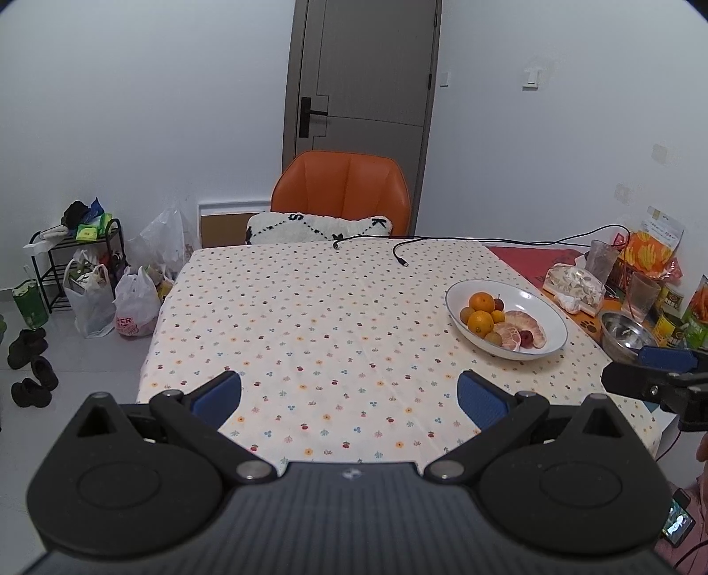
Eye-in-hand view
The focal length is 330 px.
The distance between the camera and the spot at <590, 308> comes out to 55.0cm.
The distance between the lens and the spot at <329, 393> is 35.7cm.
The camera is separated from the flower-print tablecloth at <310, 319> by 47.8cm.
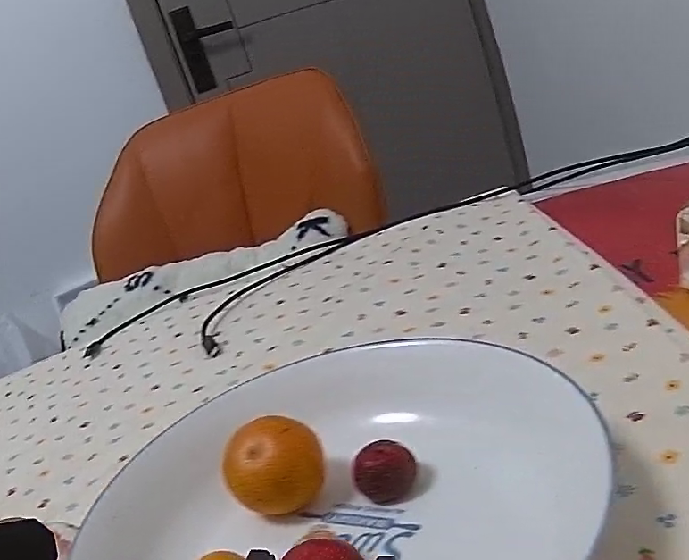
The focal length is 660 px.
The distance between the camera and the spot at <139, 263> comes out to 99.9cm.
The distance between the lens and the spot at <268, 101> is 97.0cm.
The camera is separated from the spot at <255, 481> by 25.5cm.
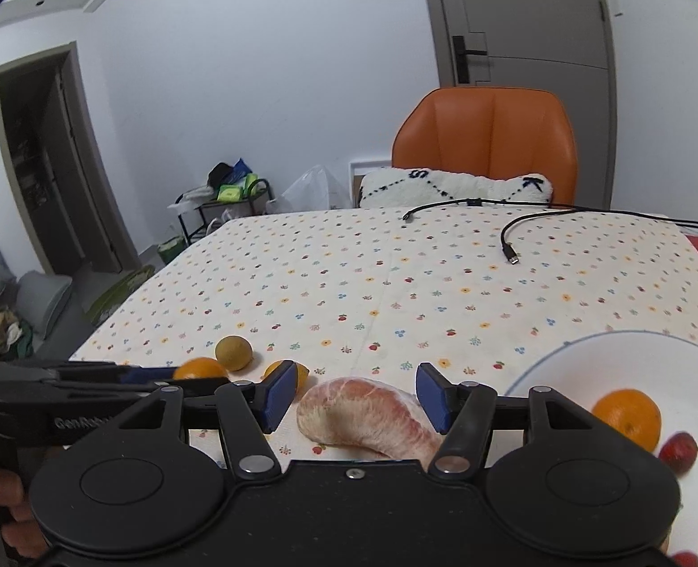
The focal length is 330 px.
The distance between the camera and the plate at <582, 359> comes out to 14.6cm.
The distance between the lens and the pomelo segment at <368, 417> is 17.0cm.
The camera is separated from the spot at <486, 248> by 32.6cm.
